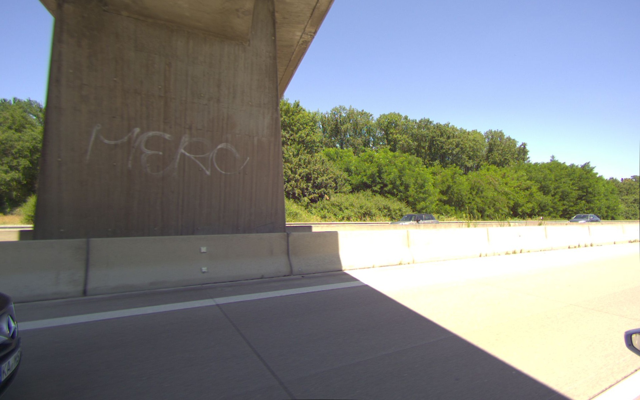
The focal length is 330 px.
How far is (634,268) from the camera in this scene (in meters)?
8.00

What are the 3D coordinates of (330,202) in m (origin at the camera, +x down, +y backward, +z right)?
(0.05, -35.32, 0.87)

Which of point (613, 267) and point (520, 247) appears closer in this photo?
point (613, 267)

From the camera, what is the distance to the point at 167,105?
6.58 metres

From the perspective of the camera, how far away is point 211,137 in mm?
7039

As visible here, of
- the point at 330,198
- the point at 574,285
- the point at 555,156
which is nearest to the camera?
the point at 574,285

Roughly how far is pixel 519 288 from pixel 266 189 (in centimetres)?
548

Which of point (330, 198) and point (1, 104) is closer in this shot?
point (330, 198)

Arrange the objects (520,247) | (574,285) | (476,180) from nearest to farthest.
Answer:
1. (574,285)
2. (520,247)
3. (476,180)

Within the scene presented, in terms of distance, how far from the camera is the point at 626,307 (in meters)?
4.88

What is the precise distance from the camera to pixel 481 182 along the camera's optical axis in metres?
45.4

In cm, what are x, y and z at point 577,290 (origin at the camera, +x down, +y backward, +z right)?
(150, -580, 450)

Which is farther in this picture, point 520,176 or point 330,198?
point 520,176

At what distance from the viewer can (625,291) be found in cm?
578

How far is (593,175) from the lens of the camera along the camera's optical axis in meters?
61.3

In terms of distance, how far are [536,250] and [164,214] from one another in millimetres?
11296

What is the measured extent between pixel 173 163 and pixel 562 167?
67.7 metres

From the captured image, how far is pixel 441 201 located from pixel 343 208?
1784 centimetres

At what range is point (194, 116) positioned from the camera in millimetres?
6789

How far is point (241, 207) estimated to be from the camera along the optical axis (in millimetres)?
7456

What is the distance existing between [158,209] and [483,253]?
9.05m

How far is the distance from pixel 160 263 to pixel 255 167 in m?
2.88

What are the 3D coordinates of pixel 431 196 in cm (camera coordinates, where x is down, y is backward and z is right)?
(-69, -4100, 1360)
